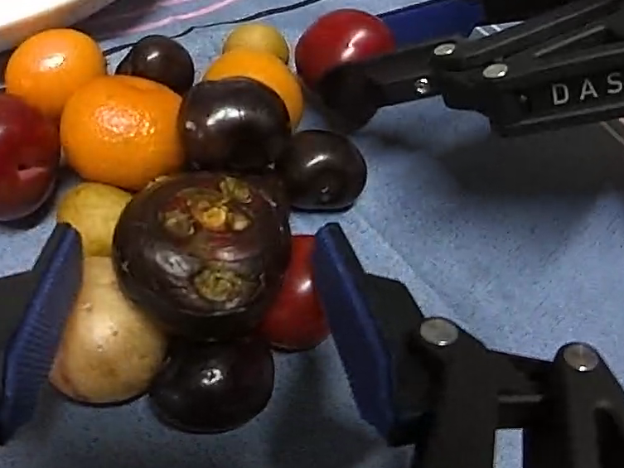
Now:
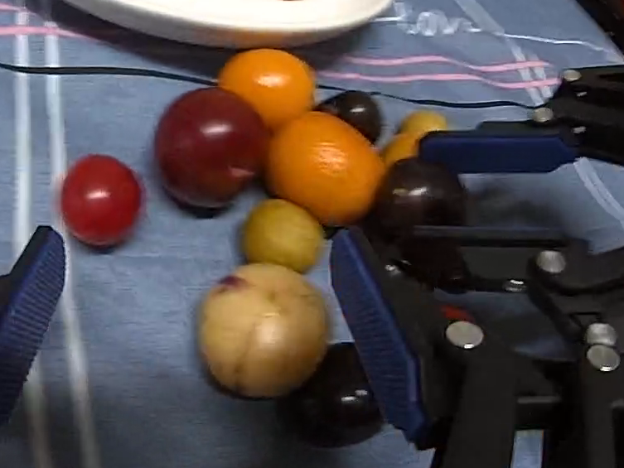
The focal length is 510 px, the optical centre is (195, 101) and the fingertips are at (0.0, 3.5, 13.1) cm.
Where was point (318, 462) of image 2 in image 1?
[227, 449]
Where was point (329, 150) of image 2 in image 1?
[106, 114]
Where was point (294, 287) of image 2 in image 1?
[99, 277]
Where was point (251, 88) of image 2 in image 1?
[30, 80]
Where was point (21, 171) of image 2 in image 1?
out of view
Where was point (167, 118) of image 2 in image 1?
out of view
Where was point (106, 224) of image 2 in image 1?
out of view
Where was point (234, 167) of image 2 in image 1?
[22, 169]
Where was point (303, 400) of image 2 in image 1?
[164, 393]
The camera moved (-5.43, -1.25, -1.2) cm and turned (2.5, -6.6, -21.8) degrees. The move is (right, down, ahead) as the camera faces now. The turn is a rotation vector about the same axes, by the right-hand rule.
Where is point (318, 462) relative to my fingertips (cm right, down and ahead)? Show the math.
Match in image 1: (227, 449)
Lens distortion: too large to triangulate
Depth: about 12.0 cm
Right of the camera: about 3.7 cm
Down from the camera: about 10.7 cm
From the fingertips = (right, down, depth) - fingertips = (3.7, 10.7, 12.0) - (0.0, 3.5, 13.1) = (3.7, 7.2, -1.1) cm
Would the fingertips close on that exact spot? no
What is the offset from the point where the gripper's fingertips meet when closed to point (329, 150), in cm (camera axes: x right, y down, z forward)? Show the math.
Match in image 1: (106, 114)
Lens distortion: small
With the camera's turn undone = (106, 114) rotated by (-2.5, 6.6, 21.8) degrees = (162, 113)
Parallax in x = 162 - 329 = -167 px
Pixels from centre = 162 - 195 = -33 px
Depth = (focal length * move right - pixels from centre * move ahead) / parallax = (510 * (-5.43) - (-33) * (-1.2)) / (-167) = (-2769.3 - 39.6) / (-167) = -2808.9 / (-167) = 16.8 cm
Right of the camera = (x - centre x) * depth / focal length = (329 - 195) * 16.8 / 510 = 4.4 cm
Down from the camera = (y - centre y) * depth / focal length = (150 - 101) * 16.8 / 510 = 1.6 cm
From the fingertips = (right, down, depth) - fingertips = (4.4, 1.6, 16.8) - (0.0, 3.5, 13.1) = (4.4, -1.9, 3.7) cm
Would the fingertips close on that exact spot? no
